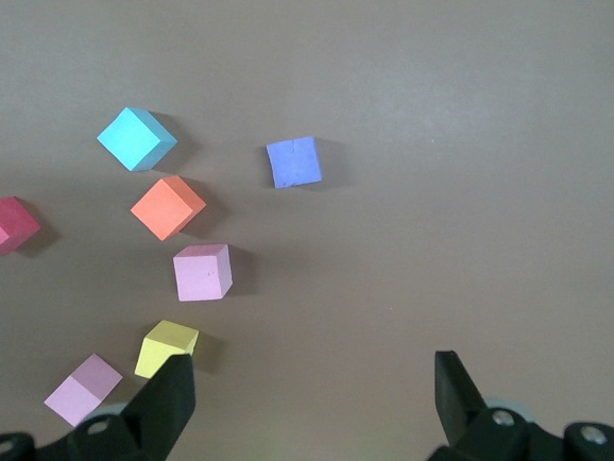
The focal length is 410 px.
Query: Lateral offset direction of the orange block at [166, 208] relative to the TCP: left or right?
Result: I'd say left.
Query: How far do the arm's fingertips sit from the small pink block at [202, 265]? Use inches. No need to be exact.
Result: The fingertips are 17 inches from the small pink block at [202, 265].
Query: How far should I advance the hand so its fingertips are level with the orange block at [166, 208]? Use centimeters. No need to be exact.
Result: Around 38 centimeters forward.
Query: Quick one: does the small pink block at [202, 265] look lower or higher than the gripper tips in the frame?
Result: The small pink block at [202, 265] is higher in the frame.
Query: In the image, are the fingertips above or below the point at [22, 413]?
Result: The fingertips appear above the point at [22, 413] in the image.
